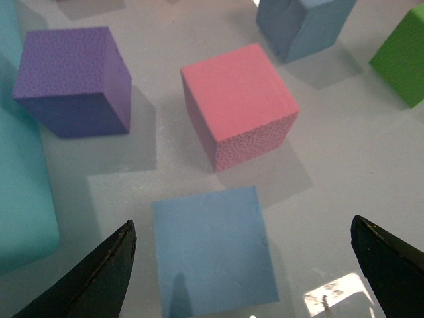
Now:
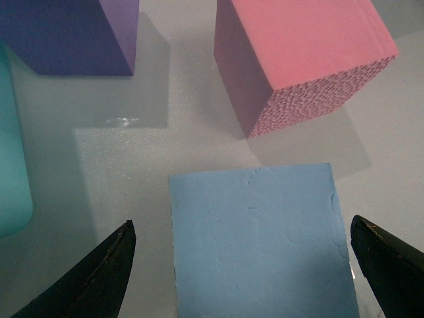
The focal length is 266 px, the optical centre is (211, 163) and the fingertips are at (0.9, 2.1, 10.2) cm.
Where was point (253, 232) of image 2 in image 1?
[206, 234]
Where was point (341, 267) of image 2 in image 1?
[263, 252]
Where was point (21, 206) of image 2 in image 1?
[52, 235]
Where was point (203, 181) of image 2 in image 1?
[173, 204]
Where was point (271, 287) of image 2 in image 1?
[218, 268]
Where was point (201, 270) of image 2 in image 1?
[173, 260]
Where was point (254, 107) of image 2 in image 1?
[212, 152]
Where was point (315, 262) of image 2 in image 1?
[246, 250]
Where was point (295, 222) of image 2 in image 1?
[233, 225]
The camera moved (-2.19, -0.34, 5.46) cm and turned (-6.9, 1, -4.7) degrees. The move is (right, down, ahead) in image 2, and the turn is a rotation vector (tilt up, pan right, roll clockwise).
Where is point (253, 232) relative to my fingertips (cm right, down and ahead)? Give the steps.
Match in image 1: (206, 234)
Lens distortion: small
With the camera's turn undone = (206, 234) rotated by (6.9, -1, 4.7) degrees = (197, 200)
Shift in x = 197 - 253 = -56 px
Pixels from centre = 197 - 211 = -14 px
Depth = (focal length * move right - pixels from centre * move ahead) / shift = (266 * (-2.19) - (-14) * 5.46) / (-56) = (-582.54 - (-76.44)) / (-56) = -506.1 / (-56) = 9.0 cm
Right of the camera = (x - centre x) * depth / focal length = (253 - 211) * 9.0 / 266 = 1.4 cm
Down from the camera = (y - centre y) * depth / focal length = (232 - 163) * 9.0 / 266 = 2.3 cm
Offset = (right, down, depth) - fingertips = (1.4, 2.3, 9.0) - (0.9, 2.1, 10.2) = (0.5, 0.2, -1.2) cm
Between the fingers? yes
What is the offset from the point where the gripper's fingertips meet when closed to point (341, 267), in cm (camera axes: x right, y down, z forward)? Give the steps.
Match in image 1: (263, 252)
Lens distortion: small
With the camera's turn undone = (263, 252) rotated by (6.9, -1, 4.7) degrees = (251, 221)
Shift in x = 251 - 341 = -90 px
Pixels from centre = 251 - 211 = 40 px
Depth = (focal length * move right - pixels from centre * move ahead) / shift = (266 * (-2.19) - 40 * 5.46) / (-90) = (-582.54 - 218.4) / (-90) = -800.94 / (-90) = 8.9 cm
Right of the camera = (x - centre x) * depth / focal length = (341 - 211) * 8.9 / 266 = 4.3 cm
Down from the camera = (y - centre y) * depth / focal length = (267 - 163) * 8.9 / 266 = 3.5 cm
Offset = (right, down, depth) - fingertips = (4.3, 3.5, 8.9) - (0.9, 2.1, 10.2) = (3.4, 1.4, -1.3) cm
Between the fingers? maybe
